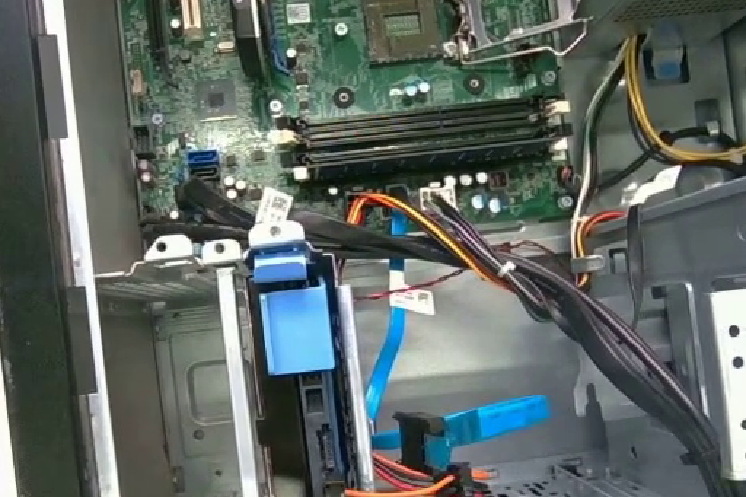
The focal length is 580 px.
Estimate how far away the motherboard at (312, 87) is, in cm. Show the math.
True size: about 24.4 cm
Opposite edges: (127, 87), (560, 87)
Size in pixels = 560 - 127 = 433 px
Depth = focal length * true size / size in pixels = 580 * 24.4 / 433 = 32.7 cm
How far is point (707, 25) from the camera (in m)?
0.318
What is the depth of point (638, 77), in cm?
31.0
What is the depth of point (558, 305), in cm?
26.2
